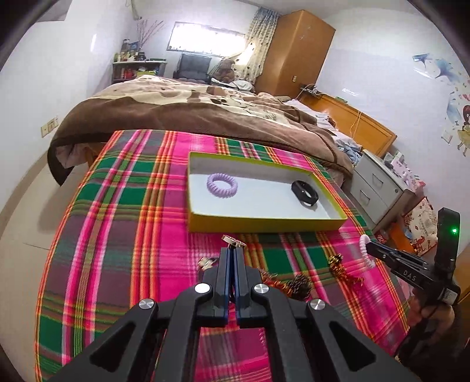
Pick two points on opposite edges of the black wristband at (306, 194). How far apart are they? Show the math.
Real span ≈ 6.4 cm
Edges: (295, 180), (315, 205)
Span in the image = √((315 − 295)² + (205 − 180)²) = 32 px
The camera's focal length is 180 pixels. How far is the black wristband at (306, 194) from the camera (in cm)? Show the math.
Depth = focal length × real span / span in the image = 180 × 6.4 / 32 = 36.0 cm
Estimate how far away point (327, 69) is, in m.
1.632
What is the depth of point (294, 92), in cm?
197.4
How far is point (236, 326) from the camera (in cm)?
15.2
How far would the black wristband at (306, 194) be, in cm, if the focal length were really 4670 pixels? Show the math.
Depth = focal length × real span / span in the image = 4670 × 6.4 / 32 = 934.0 cm
